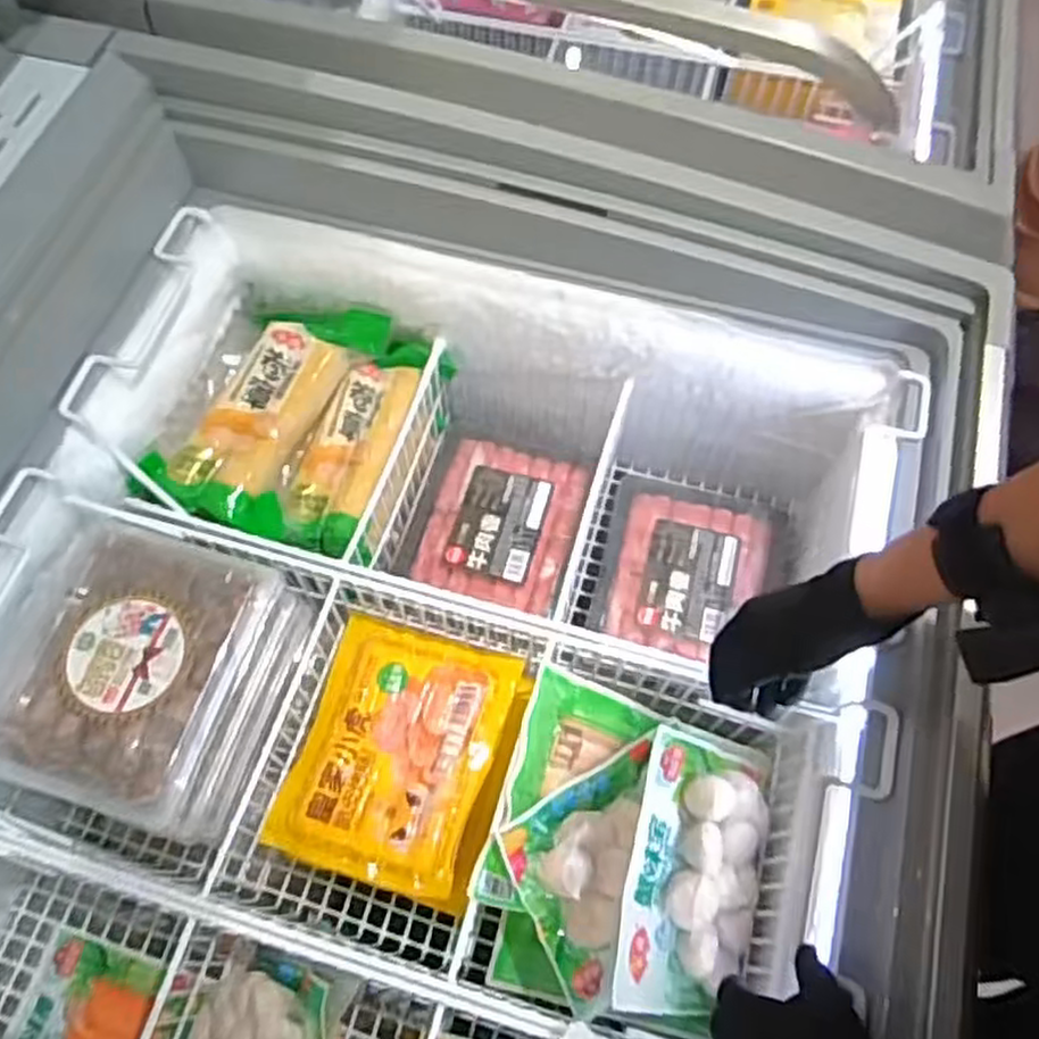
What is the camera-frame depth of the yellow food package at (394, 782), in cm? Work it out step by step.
Edges: (443, 636), (363, 886)
Real span across the line of sight: about 22.7 cm
Apparent span = sqrt((443 - 363)^2 + (886 - 636)^2) = 262 px
Focal length: about 840 px
Depth = focal length * real span / apparent span = 840 * 22.7 / 262 = 72.8 cm
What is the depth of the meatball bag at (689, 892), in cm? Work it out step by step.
Edges: (717, 737), (665, 1021)
Real span across the line of sight: about 22.2 cm
Apparent span = sqrt((717 - 665)^2 + (1021 - 737)^2) = 289 px
Depth = focal length * real span / apparent span = 840 * 22.2 / 289 = 64.5 cm
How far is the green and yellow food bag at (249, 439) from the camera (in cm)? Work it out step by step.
Edges: (324, 311), (212, 524)
Real span across the line of sight: about 23.1 cm
Apparent span = sqrt((324 - 212)^2 + (524 - 311)^2) = 241 px
Depth = focal length * real span / apparent span = 840 * 23.1 / 241 = 80.5 cm
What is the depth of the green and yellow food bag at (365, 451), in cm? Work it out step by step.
Edges: (417, 340), (318, 555)
Real span across the line of sight: about 23.5 cm
Apparent span = sqrt((417 - 318)^2 + (555 - 340)^2) = 237 px
Depth = focal length * real span / apparent span = 840 * 23.5 / 237 = 83.3 cm
